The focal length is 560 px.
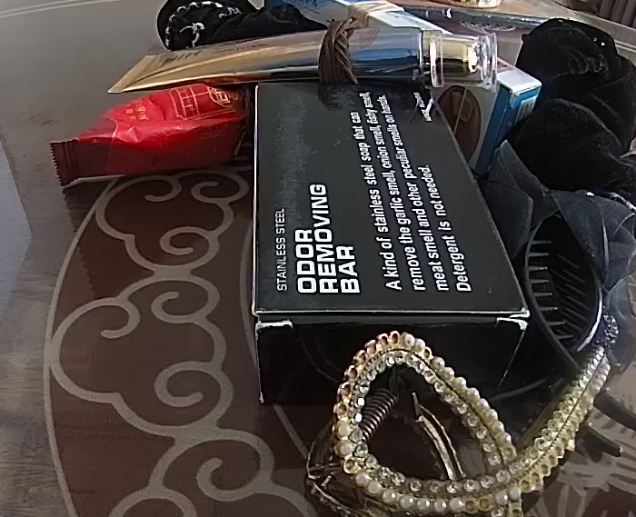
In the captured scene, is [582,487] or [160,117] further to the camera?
[160,117]

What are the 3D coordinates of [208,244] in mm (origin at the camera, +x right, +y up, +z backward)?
(-33, 5, -170)

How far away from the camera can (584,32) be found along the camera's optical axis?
8.07 inches

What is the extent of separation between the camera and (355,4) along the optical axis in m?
0.22

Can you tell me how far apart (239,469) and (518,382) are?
70 mm

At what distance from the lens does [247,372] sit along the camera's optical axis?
0.14 meters

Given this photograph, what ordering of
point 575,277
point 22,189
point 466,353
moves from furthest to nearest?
point 22,189, point 575,277, point 466,353

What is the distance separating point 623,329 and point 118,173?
0.17 m

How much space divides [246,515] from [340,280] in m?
0.05

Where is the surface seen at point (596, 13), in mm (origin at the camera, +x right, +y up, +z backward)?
(1366, 1248, -2316)

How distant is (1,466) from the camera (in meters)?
0.11

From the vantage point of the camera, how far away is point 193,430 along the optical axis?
125 mm

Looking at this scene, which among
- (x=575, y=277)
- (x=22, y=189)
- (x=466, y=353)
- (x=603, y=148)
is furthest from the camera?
(x=22, y=189)

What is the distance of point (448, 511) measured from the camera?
0.09 metres

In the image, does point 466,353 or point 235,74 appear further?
point 235,74

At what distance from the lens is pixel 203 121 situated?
0.587 feet

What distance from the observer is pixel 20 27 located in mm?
327

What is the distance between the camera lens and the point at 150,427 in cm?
12.4

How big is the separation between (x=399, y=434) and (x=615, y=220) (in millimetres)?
90

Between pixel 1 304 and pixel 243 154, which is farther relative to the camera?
pixel 243 154

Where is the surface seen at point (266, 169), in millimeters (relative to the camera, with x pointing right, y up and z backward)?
(-13, 23, -142)

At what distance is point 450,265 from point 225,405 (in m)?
0.06

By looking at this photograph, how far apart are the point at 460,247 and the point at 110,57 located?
0.23 meters
